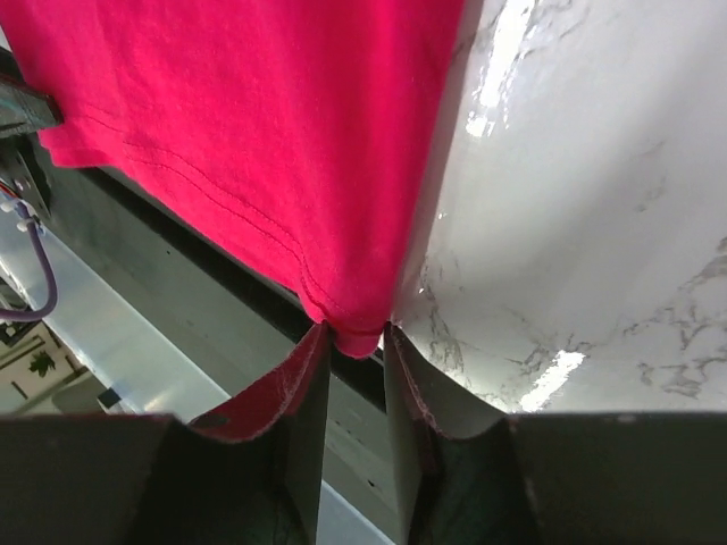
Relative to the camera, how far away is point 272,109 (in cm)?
12.7

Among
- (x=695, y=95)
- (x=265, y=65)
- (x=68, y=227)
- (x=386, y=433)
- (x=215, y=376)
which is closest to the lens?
(x=695, y=95)

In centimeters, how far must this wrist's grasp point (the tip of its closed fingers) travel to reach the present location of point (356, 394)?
5.6

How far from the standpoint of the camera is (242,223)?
0.17 metres

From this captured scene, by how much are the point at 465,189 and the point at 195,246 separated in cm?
16.9

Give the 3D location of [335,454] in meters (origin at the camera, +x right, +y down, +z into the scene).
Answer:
(-0.014, 0.100, 0.244)

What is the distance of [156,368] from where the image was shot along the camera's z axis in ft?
1.33

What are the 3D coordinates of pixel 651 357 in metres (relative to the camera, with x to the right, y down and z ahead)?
(0.065, 0.019, 0.099)

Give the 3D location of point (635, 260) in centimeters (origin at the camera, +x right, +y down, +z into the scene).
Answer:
(5.6, -0.3, 8.9)

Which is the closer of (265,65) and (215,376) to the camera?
(265,65)

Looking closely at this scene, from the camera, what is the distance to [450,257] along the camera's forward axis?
0.395 feet

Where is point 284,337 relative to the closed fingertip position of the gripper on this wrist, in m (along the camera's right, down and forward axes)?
(-0.034, 0.010, 0.061)

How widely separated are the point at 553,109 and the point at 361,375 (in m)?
0.14

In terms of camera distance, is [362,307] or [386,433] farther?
[386,433]

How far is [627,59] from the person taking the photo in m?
0.07

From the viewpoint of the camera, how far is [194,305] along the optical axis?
261mm

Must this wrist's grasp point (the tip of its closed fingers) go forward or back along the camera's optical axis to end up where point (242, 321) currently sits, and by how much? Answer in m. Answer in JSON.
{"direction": "forward", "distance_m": 0.081}

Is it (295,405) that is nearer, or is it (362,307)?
(295,405)

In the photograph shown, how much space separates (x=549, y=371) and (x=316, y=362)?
0.06 meters

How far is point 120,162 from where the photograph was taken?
0.20 meters

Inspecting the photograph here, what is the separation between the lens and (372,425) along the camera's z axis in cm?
20.0

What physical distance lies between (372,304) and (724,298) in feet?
0.28

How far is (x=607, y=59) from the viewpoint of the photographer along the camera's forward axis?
7.4cm

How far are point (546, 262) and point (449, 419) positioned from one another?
49 mm

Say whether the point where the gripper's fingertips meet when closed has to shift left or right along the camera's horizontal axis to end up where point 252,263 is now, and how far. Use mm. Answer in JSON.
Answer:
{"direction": "left", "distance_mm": 41}

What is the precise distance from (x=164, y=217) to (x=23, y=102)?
0.08 m

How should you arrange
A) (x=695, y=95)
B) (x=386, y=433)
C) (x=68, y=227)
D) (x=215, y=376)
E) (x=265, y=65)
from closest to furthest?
(x=695, y=95), (x=265, y=65), (x=386, y=433), (x=215, y=376), (x=68, y=227)
